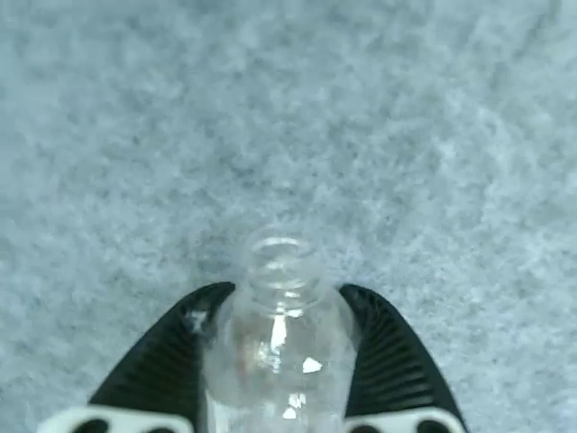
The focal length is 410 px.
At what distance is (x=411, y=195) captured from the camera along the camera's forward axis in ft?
0.329

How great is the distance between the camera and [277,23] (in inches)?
3.38

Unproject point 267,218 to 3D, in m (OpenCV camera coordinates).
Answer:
(-0.008, 0.000, 0.108)

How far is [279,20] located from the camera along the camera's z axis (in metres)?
0.086

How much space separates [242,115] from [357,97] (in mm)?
27

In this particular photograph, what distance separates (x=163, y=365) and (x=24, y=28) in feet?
0.272

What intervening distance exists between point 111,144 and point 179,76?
2.7 cm

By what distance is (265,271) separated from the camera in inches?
4.26

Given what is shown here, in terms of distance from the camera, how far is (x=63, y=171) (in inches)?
4.30

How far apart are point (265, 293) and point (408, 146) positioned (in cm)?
5.2

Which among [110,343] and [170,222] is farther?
[110,343]

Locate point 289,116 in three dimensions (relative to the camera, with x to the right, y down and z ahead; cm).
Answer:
(-0.2, -2.3, 9.5)

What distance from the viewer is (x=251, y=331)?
0.348ft

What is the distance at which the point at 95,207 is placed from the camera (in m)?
0.113

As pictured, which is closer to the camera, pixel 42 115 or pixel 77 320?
pixel 42 115

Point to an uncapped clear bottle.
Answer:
(278, 316)

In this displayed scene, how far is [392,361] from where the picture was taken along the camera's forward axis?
9.0 cm

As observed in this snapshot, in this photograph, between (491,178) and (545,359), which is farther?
(545,359)
